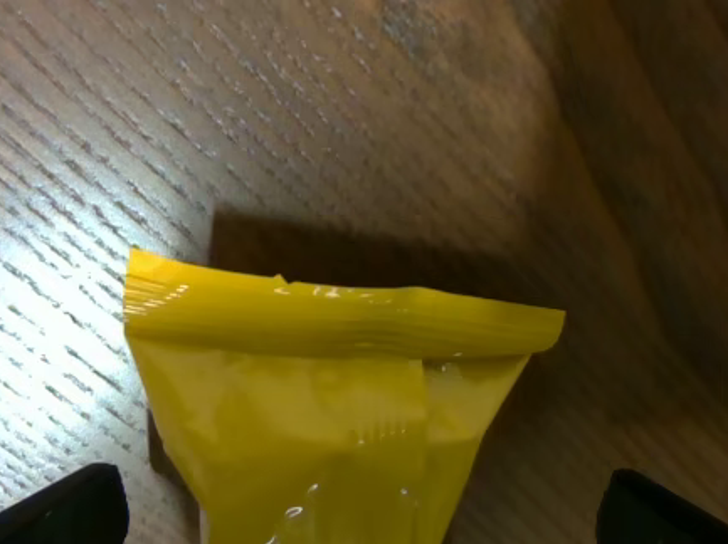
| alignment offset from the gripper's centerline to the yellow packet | 0.4 cm to the left and 2.7 cm up |
